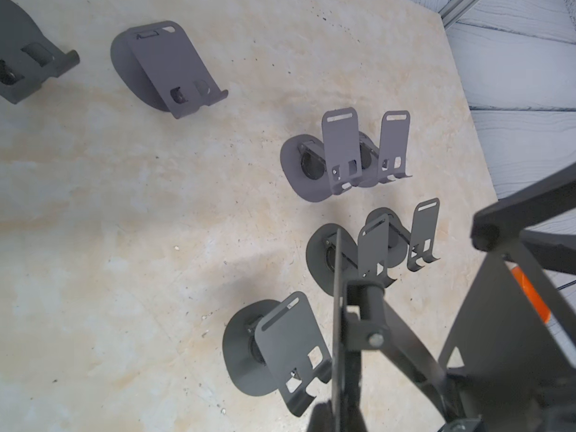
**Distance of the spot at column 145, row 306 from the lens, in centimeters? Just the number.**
27.2

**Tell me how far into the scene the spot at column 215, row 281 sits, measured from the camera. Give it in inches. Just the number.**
12.0

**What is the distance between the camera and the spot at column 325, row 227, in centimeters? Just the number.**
38.3

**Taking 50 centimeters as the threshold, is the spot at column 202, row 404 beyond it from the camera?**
No

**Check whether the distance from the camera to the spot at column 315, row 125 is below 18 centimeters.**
No

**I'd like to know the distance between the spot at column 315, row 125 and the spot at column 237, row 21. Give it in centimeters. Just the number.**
14.4

